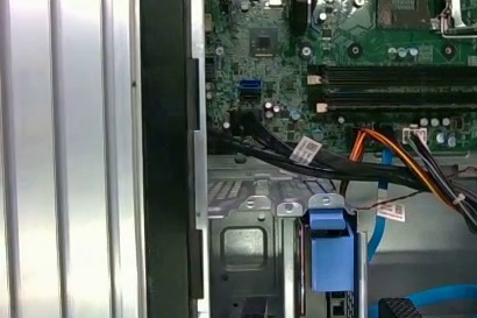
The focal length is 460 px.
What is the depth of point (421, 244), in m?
0.390
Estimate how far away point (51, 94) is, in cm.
36.7
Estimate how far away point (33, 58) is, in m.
0.365
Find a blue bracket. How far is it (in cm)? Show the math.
Location: (333, 237)
Opposite edges: (331, 210), (331, 291)
Apparent size = 291 - 210 = 81 px
Real size ≈ 4.0 cm
Distance from the camera = focal length * real size / apparent size = 460 * 4.0 / 81 = 22.7 cm
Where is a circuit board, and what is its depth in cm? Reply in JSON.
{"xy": [335, 54], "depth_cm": 36.2}
